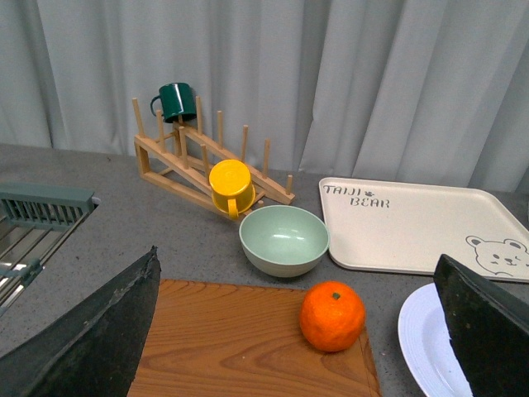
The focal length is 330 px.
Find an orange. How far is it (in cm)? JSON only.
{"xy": [333, 310], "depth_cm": 36.1}
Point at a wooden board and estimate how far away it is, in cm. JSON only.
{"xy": [221, 339], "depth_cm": 39.3}
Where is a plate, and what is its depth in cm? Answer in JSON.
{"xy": [431, 359], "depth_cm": 38.2}
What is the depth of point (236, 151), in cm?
76.8
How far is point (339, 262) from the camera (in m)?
0.517
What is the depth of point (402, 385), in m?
0.367
